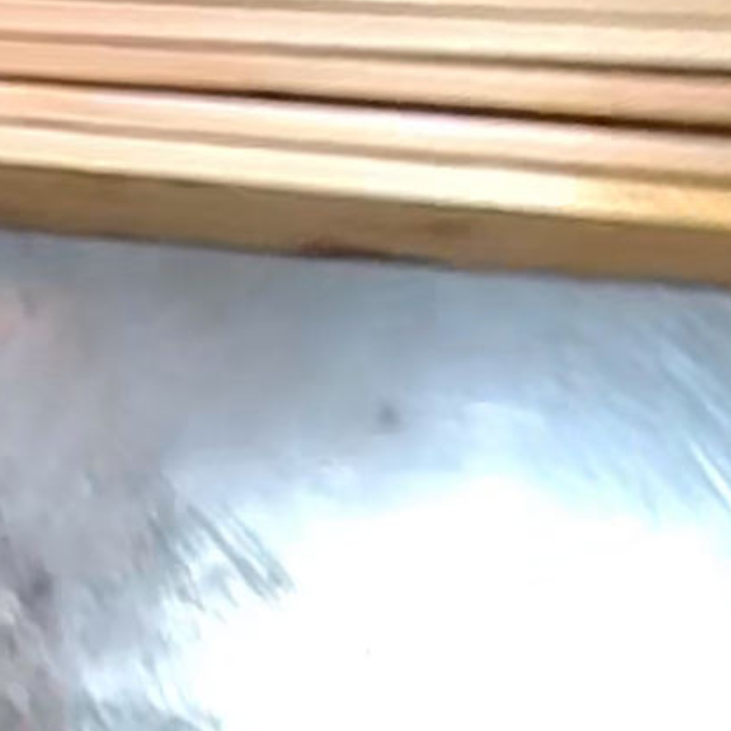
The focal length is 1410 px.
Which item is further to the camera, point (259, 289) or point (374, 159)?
point (259, 289)

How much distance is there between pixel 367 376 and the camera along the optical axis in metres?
0.515

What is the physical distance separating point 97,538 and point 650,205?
222mm

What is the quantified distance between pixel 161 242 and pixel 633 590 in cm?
21.2

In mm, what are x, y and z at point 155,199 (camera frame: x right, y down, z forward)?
(-73, -58, 487)

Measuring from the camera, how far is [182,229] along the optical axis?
0.517 m

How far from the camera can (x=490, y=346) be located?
52.1cm

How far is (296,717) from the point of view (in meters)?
0.479

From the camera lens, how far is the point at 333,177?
0.473 m

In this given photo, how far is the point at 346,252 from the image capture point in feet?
1.747

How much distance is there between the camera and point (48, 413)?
0.504m

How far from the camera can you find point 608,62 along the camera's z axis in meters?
0.494

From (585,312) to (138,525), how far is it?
180 mm

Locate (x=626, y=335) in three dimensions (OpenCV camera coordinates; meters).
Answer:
(0.096, -0.011, 0.523)

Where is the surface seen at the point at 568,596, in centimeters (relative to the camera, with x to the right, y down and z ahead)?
(7.0, 7.9, 50.2)

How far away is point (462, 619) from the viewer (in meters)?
0.498

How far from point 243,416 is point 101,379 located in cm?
5.4

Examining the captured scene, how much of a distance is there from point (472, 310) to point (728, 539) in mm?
120

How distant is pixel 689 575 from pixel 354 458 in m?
0.123

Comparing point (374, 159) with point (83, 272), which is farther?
point (83, 272)
